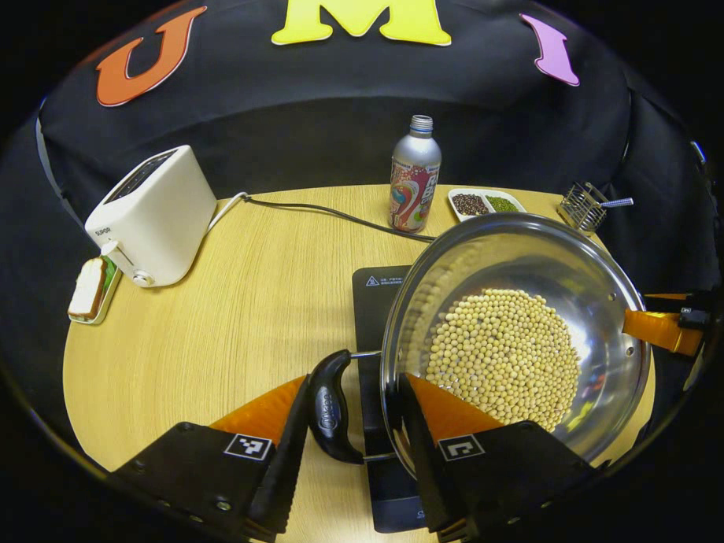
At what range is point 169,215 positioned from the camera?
258 mm

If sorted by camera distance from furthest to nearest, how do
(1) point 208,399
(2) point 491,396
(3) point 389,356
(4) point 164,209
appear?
1. (4) point 164,209
2. (1) point 208,399
3. (2) point 491,396
4. (3) point 389,356

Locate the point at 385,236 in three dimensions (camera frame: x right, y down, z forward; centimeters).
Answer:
(3.3, -5.6, 34.9)

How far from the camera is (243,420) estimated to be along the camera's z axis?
0.08 meters

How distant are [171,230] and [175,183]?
0.08m

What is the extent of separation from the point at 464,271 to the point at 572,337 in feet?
0.50

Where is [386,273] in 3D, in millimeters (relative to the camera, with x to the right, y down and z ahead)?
(25, 2, 253)

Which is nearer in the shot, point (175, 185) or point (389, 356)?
point (389, 356)

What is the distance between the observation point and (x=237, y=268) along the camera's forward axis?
1.048 feet

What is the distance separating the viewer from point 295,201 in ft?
1.33

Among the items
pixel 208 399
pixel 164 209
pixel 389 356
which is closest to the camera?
pixel 389 356

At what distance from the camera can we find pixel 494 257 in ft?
0.66

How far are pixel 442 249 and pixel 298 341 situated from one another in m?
0.18

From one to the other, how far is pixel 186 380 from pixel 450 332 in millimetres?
294

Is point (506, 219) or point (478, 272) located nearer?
point (506, 219)

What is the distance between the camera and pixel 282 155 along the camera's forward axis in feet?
1.41

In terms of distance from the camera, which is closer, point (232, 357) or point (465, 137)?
point (232, 357)

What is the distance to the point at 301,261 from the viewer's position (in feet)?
1.07

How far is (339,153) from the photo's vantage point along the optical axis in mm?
448

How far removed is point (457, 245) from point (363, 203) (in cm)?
25.5

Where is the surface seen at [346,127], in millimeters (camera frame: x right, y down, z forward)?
(-29, -308, 401)

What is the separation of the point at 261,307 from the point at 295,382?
0.17 meters

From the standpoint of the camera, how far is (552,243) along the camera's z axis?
0.599ft
